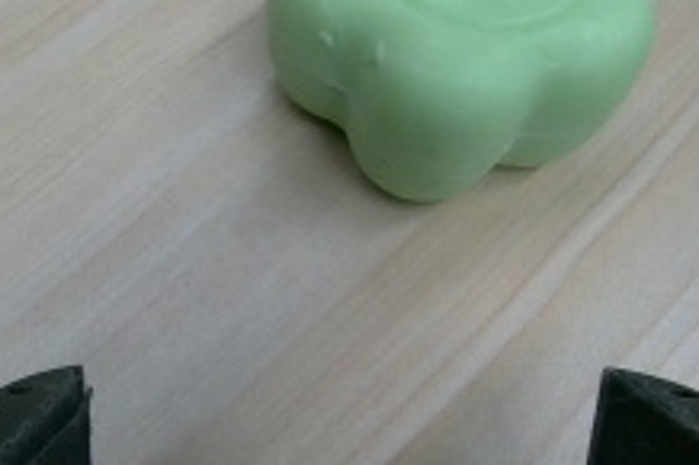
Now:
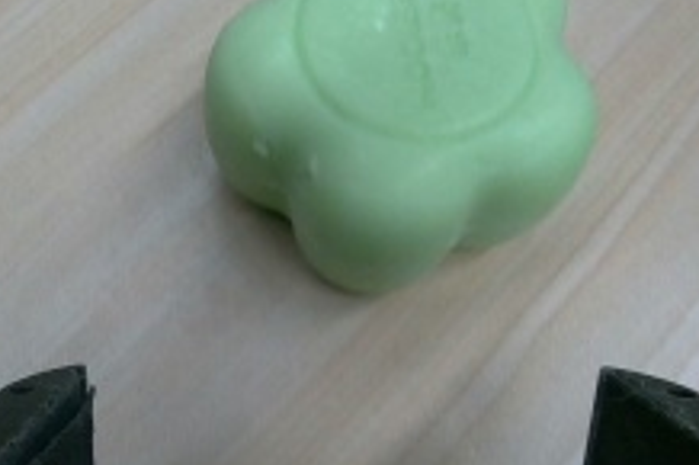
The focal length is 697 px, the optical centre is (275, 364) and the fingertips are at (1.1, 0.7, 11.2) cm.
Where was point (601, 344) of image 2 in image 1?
[645, 265]
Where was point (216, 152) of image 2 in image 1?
[275, 59]
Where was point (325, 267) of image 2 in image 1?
[377, 174]
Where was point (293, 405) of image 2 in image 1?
[339, 308]
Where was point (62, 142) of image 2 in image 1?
[121, 50]
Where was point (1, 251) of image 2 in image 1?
[56, 147]
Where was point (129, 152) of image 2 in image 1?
[185, 65]
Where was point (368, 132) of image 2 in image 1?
[438, 18]
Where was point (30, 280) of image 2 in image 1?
[83, 175]
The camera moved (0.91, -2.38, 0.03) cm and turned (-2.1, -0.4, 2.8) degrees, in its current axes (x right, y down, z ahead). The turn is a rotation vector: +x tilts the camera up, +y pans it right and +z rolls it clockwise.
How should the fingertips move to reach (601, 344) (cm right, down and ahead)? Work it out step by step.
Match in image 1: (645, 265)
Lens distortion: small
Corrected for the turn = (645, 265) rotated by (2.1, 0.4, -2.8) degrees = (648, 220)
Disparity in y = 220 - 344 = -124 px
Pixels from centre = 220 - 364 = -144 px
Depth = (focal length * move down - pixels from centre * move ahead) / disparity = (697 * (-2.38) - (-144) * 0.03) / (-124) = (-1658.86 - (-4.32)) / (-124) = -1654.54 / (-124) = 13.3 cm
Right of the camera = (x - centre x) * depth / focal length = (601 - 275) * 13.3 / 697 = 6.2 cm
Down from the camera = (y - centre y) * depth / focal length = (344 - 364) * 13.3 / 697 = -0.4 cm
From the fingertips = (right, down, depth) - fingertips = (6.2, -0.4, 13.3) - (1.1, 0.7, 11.2) = (5.1, -1.1, 2.1) cm
Is that point where the fingertips would close? no
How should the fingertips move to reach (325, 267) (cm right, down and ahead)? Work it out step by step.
Match in image 1: (377, 174)
Lens distortion: small
Corrected for the turn = (377, 174) rotated by (2.1, 0.4, -2.8) degrees = (373, 141)
Disparity in y = 141 - 267 = -126 px
Pixels from centre = 141 - 364 = -223 px
Depth = (focal length * move down - pixels from centre * move ahead) / disparity = (697 * (-2.38) - (-223) * 0.03) / (-126) = (-1658.86 - (-6.69)) / (-126) = -1652.17 / (-126) = 13.1 cm
Right of the camera = (x - centre x) * depth / focal length = (325 - 275) * 13.1 / 697 = 0.9 cm
Down from the camera = (y - centre y) * depth / focal length = (267 - 364) * 13.1 / 697 = -1.8 cm
From the fingertips = (right, down, depth) - fingertips = (0.9, -1.8, 13.1) - (1.1, 0.7, 11.2) = (-0.2, -2.5, 1.9) cm
Is that point where the fingertips would close? no
